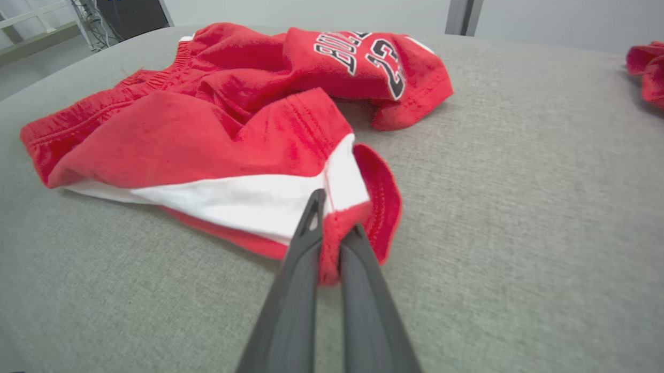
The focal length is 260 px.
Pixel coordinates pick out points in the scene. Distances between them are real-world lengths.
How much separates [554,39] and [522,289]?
2.037 feet

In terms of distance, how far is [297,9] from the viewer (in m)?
0.69

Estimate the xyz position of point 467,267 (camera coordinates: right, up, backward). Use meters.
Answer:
(0.062, -0.037, -0.119)

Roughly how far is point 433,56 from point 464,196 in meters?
0.11

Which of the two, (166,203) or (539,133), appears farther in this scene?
(539,133)

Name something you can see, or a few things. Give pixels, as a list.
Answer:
- red garment (654, 72)

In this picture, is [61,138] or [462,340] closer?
[462,340]

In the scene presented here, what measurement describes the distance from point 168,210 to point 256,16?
0.81m

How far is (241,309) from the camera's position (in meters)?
0.12

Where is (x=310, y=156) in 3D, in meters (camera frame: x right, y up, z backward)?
(-0.011, 0.016, -0.135)

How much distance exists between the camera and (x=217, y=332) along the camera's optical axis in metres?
0.12

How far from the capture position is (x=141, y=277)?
0.445ft

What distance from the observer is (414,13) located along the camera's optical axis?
574mm

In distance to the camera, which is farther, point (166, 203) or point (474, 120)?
point (474, 120)

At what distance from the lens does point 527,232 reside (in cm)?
12.5

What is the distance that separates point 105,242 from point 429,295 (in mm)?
183

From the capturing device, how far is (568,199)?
0.13 metres

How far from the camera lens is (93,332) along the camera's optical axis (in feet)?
0.39
